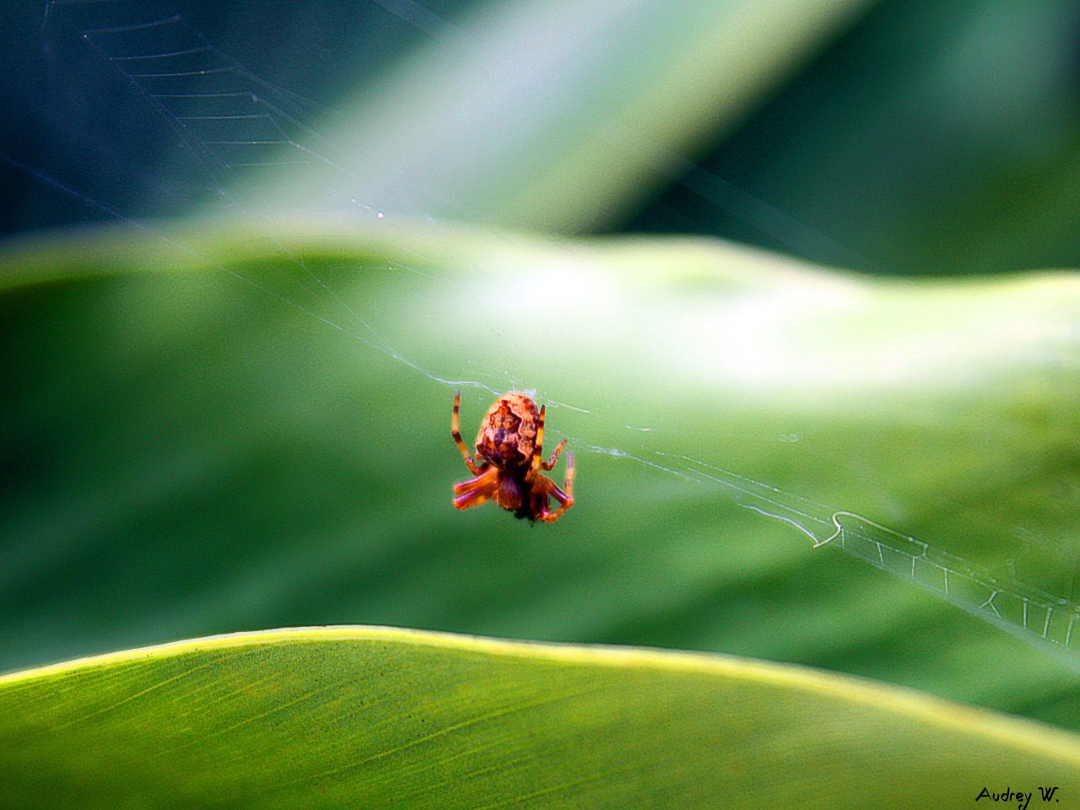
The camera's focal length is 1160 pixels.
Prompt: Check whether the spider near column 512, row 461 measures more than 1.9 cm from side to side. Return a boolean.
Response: false

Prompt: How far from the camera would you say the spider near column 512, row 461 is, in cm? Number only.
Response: 8.5

